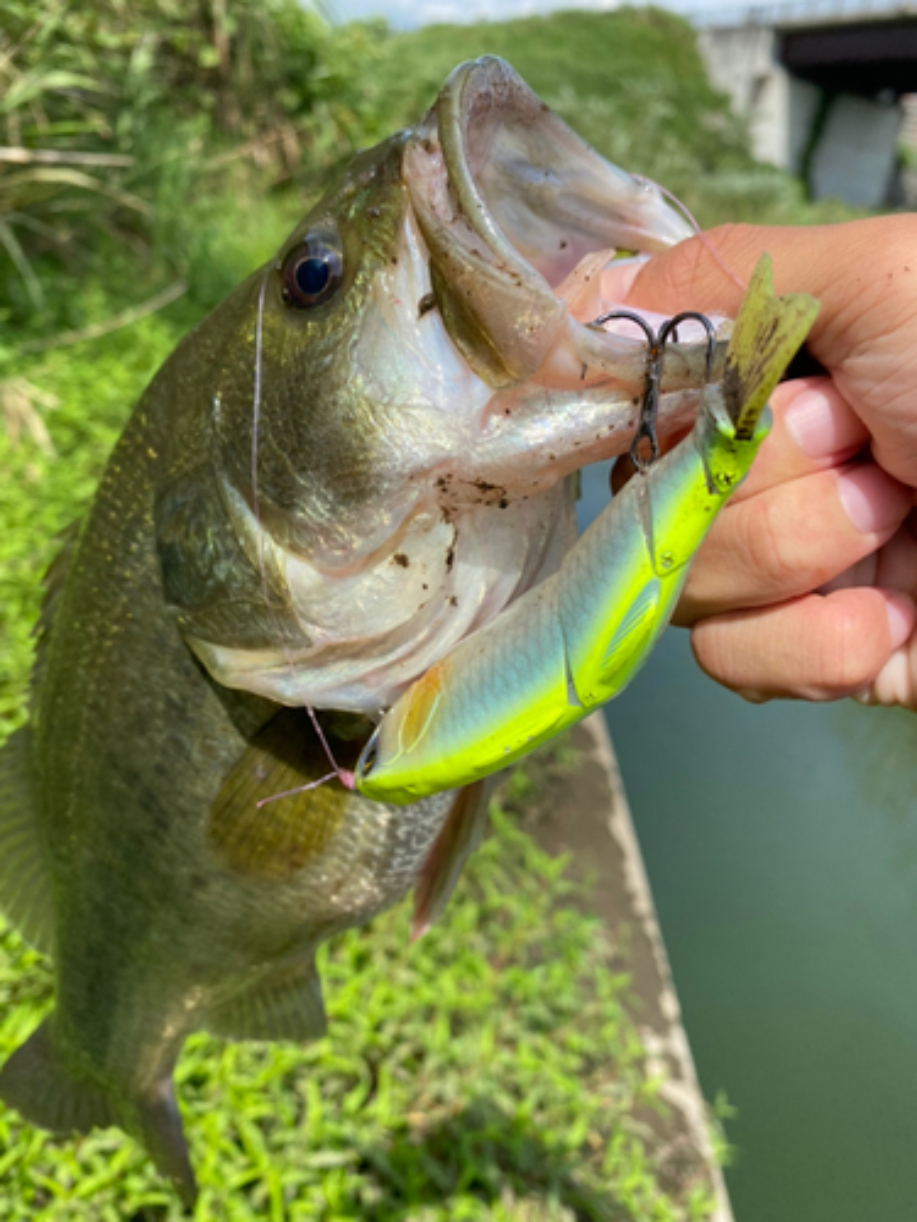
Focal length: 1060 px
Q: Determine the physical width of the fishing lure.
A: 2 centimeters or so.
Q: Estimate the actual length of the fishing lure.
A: It's 11 centimeters long.
